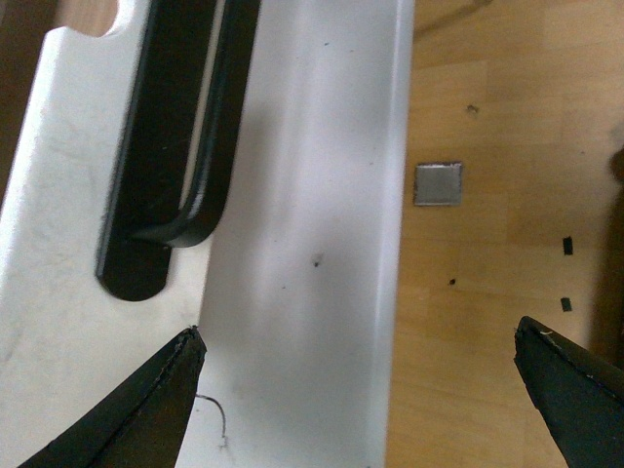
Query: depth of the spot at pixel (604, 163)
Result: 92.2 cm.
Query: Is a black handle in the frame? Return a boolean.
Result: True
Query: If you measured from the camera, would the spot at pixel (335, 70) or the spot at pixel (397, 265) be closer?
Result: The spot at pixel (397, 265).
